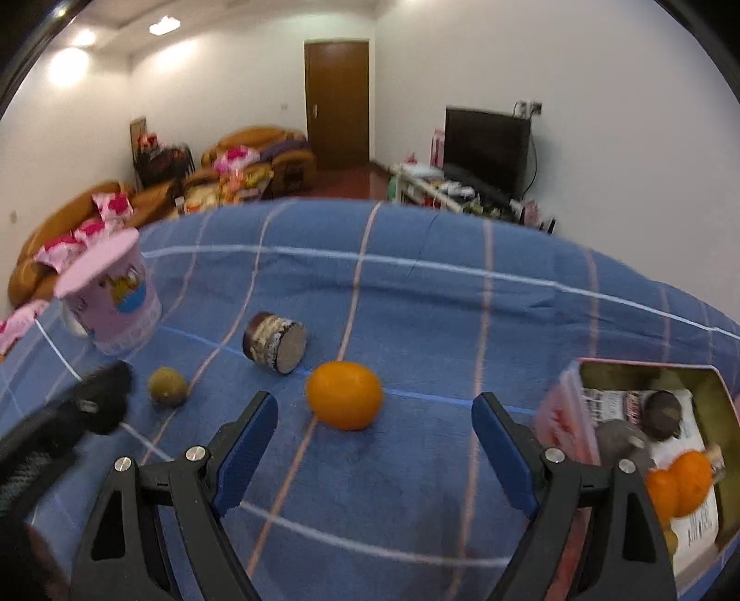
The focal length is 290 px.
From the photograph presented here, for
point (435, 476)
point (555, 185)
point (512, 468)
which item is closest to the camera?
point (512, 468)

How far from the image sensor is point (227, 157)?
2588 mm

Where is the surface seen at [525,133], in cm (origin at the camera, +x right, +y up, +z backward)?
(72.7, 87.5, -99.3)

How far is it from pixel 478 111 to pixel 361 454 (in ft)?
5.807

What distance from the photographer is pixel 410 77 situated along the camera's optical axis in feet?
6.940

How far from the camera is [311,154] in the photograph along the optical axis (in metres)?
2.766

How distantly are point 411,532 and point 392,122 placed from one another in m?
3.761

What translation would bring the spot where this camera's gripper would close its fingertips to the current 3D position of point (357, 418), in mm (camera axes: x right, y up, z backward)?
(-9, -14, -7)

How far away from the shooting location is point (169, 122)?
8.142 ft

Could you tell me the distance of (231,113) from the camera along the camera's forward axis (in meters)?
2.781

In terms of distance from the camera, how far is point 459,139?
58.86 inches

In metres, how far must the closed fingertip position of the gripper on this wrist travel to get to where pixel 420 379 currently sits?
0.050

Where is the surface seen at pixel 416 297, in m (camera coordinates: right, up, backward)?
(0.029, 0.014, -0.191)

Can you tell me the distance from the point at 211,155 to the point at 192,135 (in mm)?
694

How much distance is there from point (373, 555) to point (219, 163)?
3.533m

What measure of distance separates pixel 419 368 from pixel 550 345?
9.4 cm

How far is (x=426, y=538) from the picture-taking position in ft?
0.332

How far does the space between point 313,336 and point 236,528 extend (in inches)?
5.28

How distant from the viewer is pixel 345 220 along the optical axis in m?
0.215

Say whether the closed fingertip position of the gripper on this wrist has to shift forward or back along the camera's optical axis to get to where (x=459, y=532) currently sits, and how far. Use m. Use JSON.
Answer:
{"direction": "back", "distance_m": 0.027}

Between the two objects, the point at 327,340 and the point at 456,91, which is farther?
the point at 456,91

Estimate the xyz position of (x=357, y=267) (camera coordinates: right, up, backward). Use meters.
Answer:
(-0.011, 0.036, -0.202)

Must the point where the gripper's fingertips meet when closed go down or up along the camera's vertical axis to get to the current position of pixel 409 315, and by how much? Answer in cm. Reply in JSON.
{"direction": "up", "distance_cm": 3.9}

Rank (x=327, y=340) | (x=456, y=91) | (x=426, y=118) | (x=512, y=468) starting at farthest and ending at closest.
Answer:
(x=426, y=118) > (x=456, y=91) > (x=327, y=340) > (x=512, y=468)

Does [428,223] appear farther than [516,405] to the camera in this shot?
Yes

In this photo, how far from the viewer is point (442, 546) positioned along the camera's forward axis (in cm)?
9.7

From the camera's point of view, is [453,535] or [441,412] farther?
[441,412]
